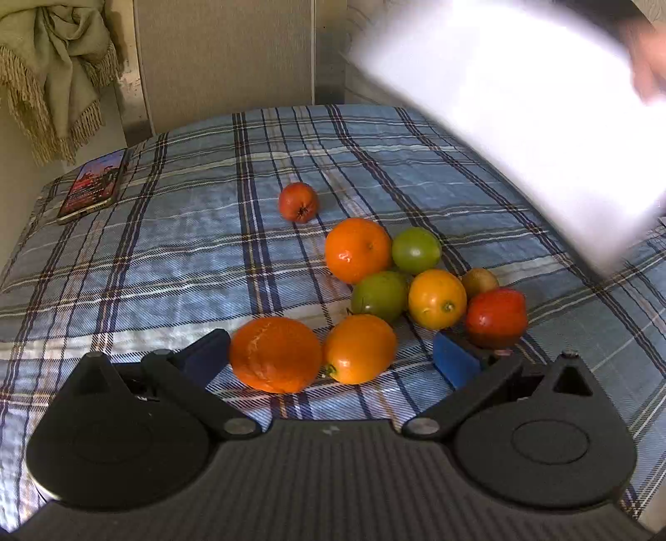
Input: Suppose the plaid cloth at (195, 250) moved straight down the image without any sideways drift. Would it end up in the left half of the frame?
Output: Yes.
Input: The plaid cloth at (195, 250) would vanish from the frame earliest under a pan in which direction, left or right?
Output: Right.
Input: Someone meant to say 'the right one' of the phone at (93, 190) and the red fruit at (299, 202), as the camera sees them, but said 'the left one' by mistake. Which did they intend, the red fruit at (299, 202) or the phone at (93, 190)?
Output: The red fruit.
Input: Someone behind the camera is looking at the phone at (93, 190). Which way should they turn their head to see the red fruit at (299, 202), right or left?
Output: Right.
